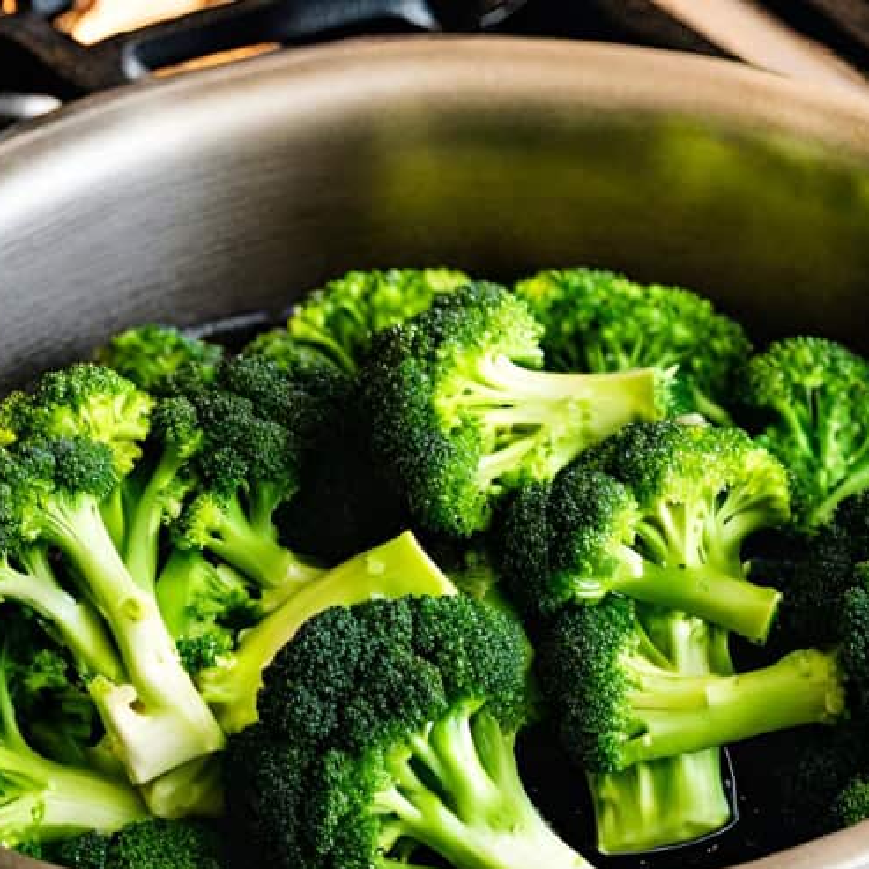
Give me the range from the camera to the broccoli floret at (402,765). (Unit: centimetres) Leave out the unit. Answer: 49.8
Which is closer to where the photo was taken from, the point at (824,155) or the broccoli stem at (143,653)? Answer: broccoli stem at (143,653)
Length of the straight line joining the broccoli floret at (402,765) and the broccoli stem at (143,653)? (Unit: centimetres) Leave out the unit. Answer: 5.6
